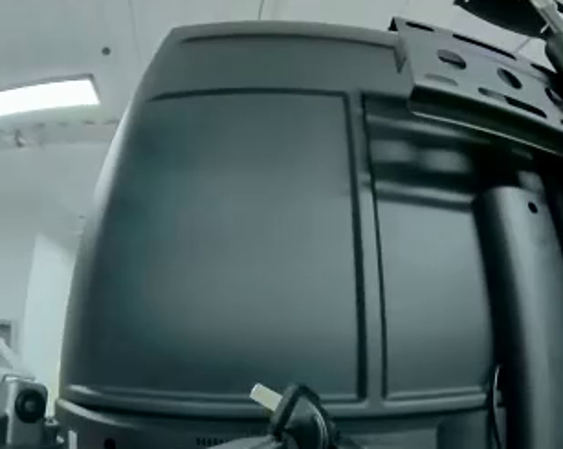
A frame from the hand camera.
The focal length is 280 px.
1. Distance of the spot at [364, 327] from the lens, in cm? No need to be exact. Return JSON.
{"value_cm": 20}
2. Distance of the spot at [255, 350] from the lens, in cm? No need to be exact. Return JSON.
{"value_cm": 20}
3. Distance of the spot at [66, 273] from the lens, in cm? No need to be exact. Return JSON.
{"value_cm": 365}
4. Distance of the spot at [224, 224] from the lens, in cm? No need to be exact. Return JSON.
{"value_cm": 25}
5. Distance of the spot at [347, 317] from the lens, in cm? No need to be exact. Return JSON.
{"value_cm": 21}
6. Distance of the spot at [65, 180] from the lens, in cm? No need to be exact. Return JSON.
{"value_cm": 298}
